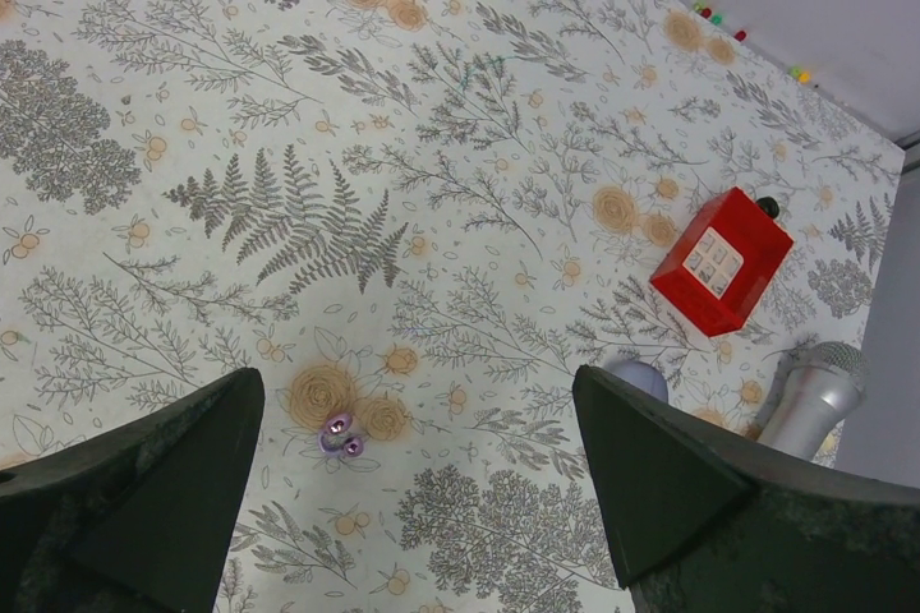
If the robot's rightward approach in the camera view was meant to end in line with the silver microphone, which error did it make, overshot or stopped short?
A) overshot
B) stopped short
B
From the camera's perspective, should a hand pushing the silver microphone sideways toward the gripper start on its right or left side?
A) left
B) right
B
